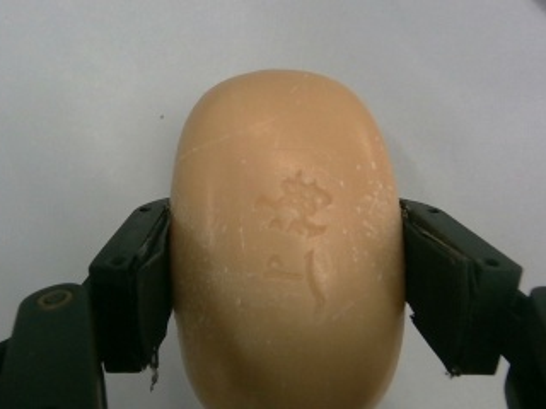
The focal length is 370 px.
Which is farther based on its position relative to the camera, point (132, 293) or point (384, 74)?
point (384, 74)

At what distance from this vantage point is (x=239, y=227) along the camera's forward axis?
0.075 m

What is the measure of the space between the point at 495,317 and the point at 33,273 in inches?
5.68

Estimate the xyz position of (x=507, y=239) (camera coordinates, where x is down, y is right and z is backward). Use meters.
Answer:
(0.014, 0.095, -0.154)

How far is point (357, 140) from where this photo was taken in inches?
3.40

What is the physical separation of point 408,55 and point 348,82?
31 mm

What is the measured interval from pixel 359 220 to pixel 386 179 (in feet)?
0.048

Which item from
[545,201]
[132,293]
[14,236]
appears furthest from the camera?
[545,201]

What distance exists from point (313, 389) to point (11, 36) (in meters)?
0.174

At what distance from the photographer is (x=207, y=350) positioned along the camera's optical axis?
0.252 feet

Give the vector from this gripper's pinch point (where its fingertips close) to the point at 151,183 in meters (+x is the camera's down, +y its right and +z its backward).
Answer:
(-0.015, -0.051, -0.030)

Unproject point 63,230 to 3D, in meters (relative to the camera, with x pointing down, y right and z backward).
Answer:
(0.010, -0.079, -0.136)

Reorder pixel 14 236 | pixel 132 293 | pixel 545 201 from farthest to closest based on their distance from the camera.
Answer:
pixel 545 201, pixel 14 236, pixel 132 293

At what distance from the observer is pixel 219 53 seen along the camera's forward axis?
0.156 meters

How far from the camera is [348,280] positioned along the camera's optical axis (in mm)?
76

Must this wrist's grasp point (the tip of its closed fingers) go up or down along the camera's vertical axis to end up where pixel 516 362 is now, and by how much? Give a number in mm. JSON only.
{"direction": "down", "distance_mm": 22}

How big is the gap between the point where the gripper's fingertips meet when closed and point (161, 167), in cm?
6.1

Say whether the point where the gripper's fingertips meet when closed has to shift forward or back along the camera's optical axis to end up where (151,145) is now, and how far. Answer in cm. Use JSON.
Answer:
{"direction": "forward", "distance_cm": 3.3}

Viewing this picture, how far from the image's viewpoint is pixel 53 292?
66mm

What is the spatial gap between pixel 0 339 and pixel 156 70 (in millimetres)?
118

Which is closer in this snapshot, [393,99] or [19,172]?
[19,172]

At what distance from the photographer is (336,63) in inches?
6.32

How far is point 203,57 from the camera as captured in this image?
0.155 m

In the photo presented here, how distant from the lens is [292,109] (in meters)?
0.084

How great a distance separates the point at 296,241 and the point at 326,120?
29 mm

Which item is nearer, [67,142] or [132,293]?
[132,293]

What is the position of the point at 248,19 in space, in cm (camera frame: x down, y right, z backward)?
(-8.1, -1.1, -16.0)
